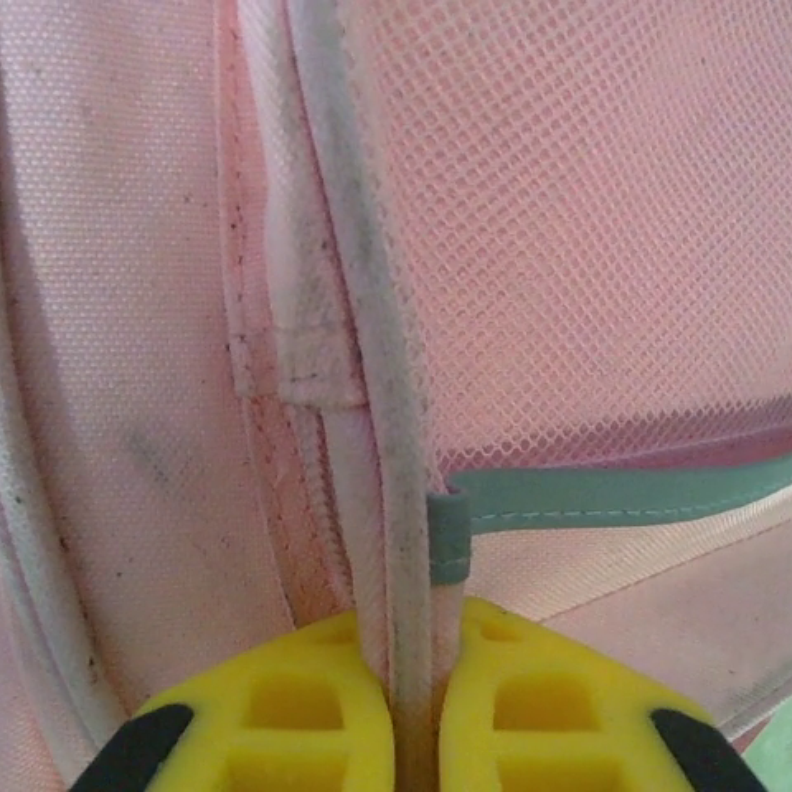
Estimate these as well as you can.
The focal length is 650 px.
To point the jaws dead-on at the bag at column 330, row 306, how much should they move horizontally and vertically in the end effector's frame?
left 0.9 cm, then up 4.7 cm
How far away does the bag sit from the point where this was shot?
roughly 7.0 cm
